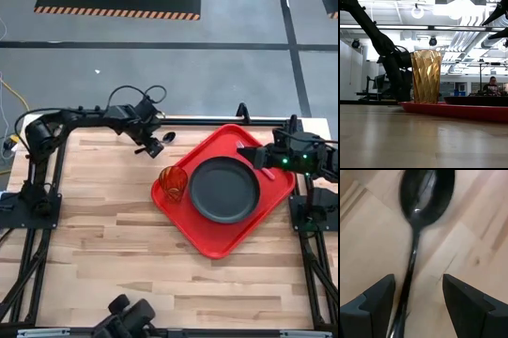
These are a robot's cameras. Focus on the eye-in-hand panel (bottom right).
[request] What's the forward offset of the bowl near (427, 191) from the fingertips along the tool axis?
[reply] 1.4 cm
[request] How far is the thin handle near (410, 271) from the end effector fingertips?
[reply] 1.3 cm
